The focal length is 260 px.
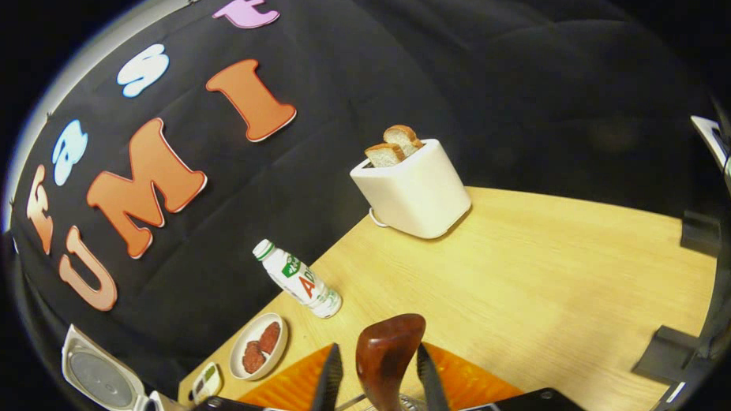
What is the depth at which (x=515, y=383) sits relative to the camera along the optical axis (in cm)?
14.8

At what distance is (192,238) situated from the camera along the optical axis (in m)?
0.601

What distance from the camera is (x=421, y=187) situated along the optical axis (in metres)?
0.383

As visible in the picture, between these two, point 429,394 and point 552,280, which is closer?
point 429,394

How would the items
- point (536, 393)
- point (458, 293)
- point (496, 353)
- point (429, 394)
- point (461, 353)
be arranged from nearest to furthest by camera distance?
1. point (536, 393)
2. point (429, 394)
3. point (496, 353)
4. point (461, 353)
5. point (458, 293)

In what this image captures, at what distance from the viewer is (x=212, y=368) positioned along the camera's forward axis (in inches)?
18.13

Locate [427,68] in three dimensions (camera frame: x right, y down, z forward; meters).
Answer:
(0.205, -0.553, 0.739)

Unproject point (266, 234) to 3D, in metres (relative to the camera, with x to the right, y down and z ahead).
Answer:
(-0.293, 0.092, 0.699)

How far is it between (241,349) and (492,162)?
1.023m

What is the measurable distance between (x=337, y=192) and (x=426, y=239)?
39.3 cm

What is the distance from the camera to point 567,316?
174mm

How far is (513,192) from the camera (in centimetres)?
41.4

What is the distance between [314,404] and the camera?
0.220 feet

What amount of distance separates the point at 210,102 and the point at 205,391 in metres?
0.907

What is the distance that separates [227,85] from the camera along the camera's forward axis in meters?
0.587

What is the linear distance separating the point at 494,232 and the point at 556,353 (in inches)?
9.49

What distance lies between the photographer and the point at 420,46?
0.688 m

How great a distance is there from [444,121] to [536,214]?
65.8cm

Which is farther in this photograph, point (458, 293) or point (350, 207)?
point (350, 207)

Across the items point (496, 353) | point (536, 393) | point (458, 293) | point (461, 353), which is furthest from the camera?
point (458, 293)

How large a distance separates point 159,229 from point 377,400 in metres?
0.764

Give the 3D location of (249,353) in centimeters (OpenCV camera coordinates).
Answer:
(-27.1, 36.7, 42.9)

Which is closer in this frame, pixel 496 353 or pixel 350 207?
pixel 496 353
